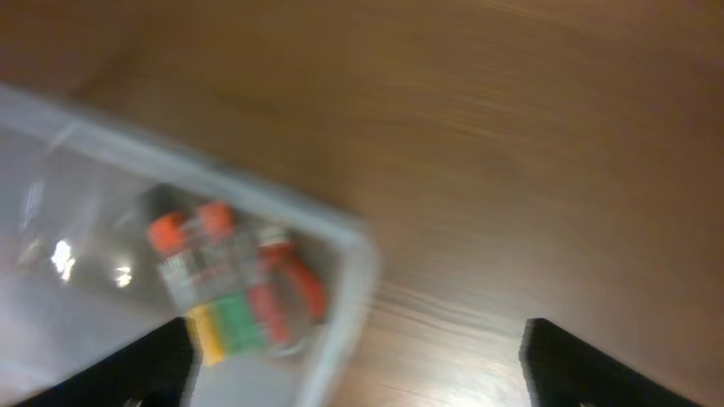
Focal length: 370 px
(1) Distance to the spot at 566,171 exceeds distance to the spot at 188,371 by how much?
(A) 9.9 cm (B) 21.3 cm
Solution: B
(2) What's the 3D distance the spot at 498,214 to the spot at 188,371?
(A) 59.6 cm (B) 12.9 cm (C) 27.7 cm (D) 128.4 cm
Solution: C
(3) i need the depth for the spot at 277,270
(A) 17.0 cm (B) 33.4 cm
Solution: B
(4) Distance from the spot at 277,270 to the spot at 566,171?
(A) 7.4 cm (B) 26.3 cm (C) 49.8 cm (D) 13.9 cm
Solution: B
